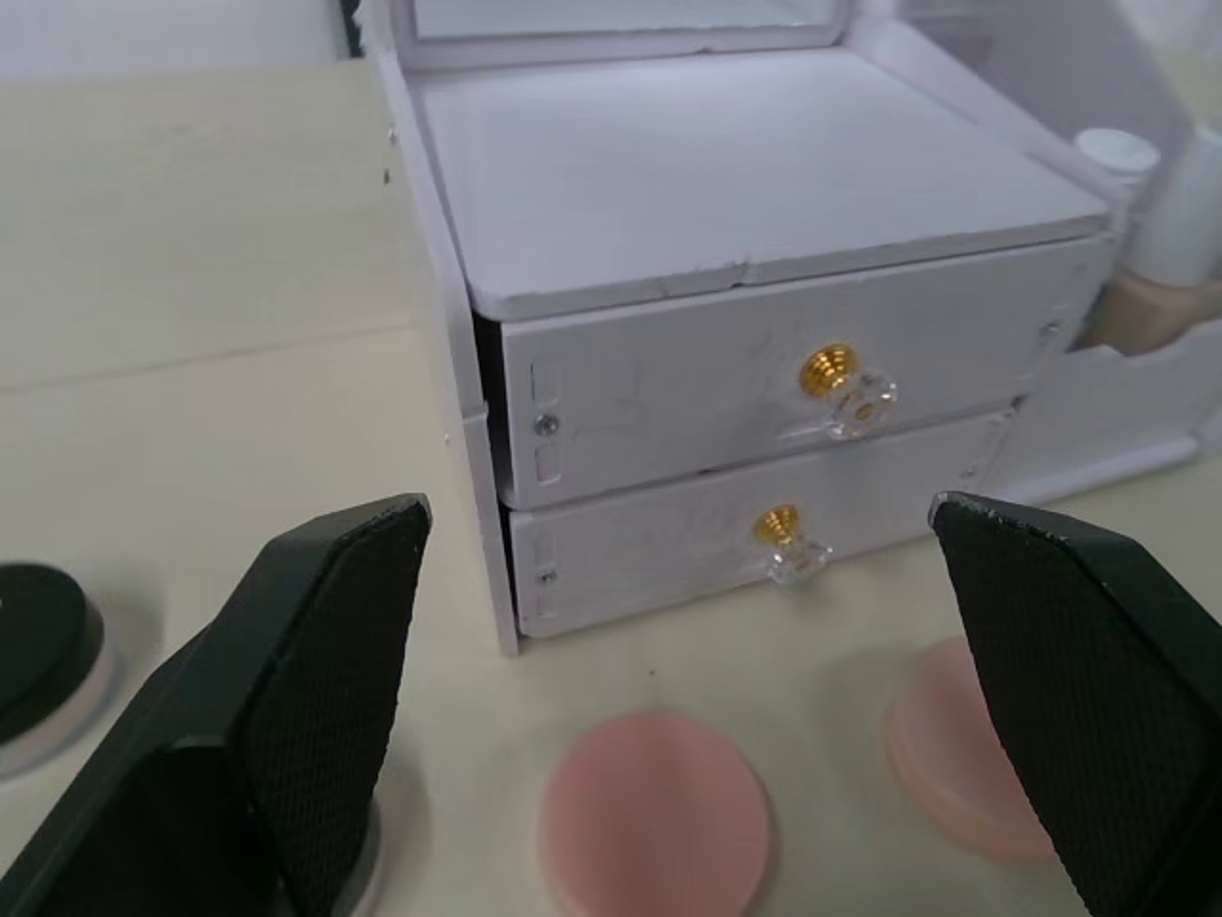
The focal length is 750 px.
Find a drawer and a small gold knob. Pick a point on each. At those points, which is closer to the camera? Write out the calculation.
Drawer: pixel (604, 558), depth ≈ 19.6 cm
Small gold knob: pixel (833, 363), depth ≈ 17.3 cm
Depths: 17.3 < 19.6
Closer to the camera: small gold knob
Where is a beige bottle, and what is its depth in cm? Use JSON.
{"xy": [1165, 295], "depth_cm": 24.0}
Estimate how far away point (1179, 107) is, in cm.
26.4
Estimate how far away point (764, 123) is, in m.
0.216
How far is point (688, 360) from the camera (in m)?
0.159
